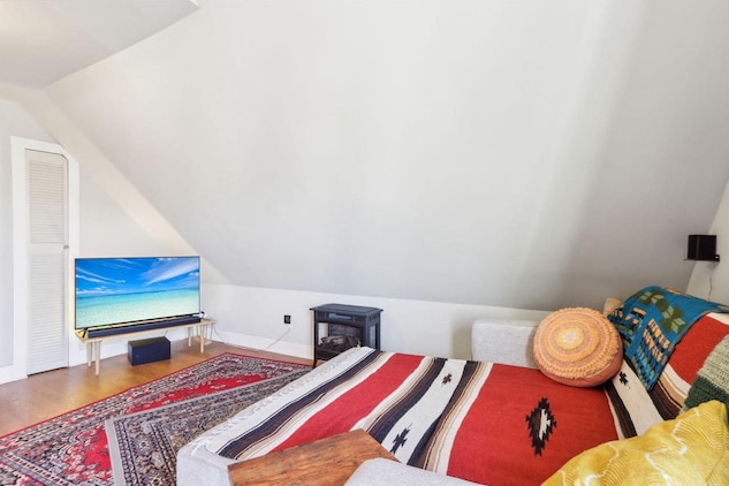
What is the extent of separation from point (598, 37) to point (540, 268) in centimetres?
153

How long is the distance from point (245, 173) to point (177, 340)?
262cm

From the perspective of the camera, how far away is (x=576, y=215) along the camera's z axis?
2.20 metres

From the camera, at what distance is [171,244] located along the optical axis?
4.25 m

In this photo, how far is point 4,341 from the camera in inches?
121

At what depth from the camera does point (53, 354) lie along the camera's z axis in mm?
3385

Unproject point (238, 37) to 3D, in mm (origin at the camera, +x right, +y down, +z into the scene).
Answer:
(-688, -1125, 2058)

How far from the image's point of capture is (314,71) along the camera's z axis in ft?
6.77

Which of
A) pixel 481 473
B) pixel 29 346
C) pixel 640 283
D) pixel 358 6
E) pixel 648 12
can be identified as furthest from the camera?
pixel 29 346

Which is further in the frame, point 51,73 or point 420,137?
point 51,73

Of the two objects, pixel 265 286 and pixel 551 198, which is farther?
pixel 265 286

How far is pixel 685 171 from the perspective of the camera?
6.01ft

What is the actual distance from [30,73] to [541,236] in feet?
12.1

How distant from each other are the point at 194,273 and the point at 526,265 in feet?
10.8

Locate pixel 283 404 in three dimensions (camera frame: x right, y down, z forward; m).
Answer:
(-0.32, 0.63, 1.47)

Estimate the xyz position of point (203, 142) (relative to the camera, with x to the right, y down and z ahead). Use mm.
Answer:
(-1190, -743, 2771)

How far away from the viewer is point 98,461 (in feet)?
6.66

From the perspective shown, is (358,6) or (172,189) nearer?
(358,6)

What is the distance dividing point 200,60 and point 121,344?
10.2 feet

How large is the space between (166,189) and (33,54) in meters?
1.26

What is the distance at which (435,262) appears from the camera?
114 inches

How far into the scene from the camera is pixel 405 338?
3403mm

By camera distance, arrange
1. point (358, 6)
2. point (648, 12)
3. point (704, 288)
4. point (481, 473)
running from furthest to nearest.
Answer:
point (704, 288) > point (358, 6) > point (648, 12) > point (481, 473)
